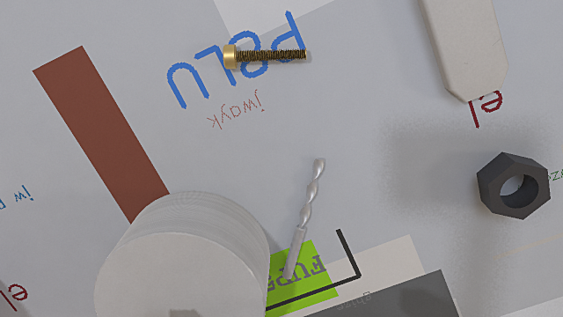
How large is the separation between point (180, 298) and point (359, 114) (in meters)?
0.084

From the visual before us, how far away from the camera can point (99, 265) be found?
172 mm

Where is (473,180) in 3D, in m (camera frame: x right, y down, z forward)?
(0.069, 0.008, 0.155)

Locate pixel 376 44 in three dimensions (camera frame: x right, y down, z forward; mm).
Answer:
(30, -37, 140)

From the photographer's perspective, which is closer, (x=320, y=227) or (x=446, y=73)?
(x=446, y=73)

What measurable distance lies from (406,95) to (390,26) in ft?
0.076

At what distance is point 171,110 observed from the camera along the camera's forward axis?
14.9 centimetres

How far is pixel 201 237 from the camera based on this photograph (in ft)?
0.431

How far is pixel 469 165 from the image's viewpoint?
15.3 centimetres

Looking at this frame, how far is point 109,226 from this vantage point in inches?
6.54

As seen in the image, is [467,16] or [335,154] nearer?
[467,16]

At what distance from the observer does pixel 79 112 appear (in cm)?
15.1

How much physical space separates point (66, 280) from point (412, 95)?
15.2 cm

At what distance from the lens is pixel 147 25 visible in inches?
5.50

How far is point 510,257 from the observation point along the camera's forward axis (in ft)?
0.543

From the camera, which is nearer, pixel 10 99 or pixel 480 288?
pixel 10 99

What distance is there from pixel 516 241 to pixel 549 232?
0.039 ft
